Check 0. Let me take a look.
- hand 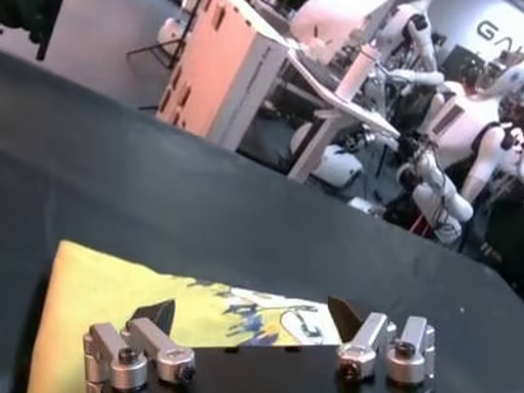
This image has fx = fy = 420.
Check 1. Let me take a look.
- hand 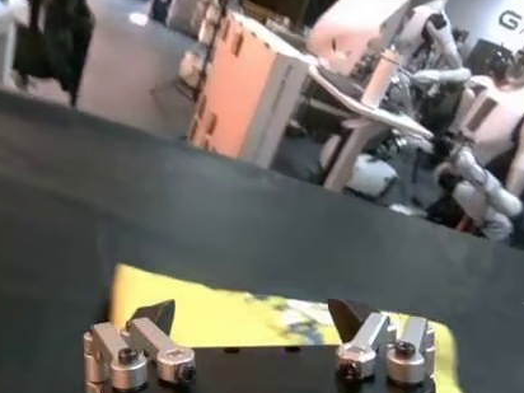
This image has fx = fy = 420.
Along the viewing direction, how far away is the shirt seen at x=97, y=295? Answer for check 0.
Approximately 27.9 centimetres.

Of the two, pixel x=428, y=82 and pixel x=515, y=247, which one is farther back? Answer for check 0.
It's pixel x=515, y=247.

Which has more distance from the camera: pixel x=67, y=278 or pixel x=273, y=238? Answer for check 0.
Pixel x=273, y=238 sits farther back.

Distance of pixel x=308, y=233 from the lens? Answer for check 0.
56.4 centimetres, roughly.

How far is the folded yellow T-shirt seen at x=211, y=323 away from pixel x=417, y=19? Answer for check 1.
Best guess: 302.1 centimetres.

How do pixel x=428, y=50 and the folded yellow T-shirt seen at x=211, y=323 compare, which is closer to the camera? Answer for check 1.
Pretty sure it's the folded yellow T-shirt seen at x=211, y=323.

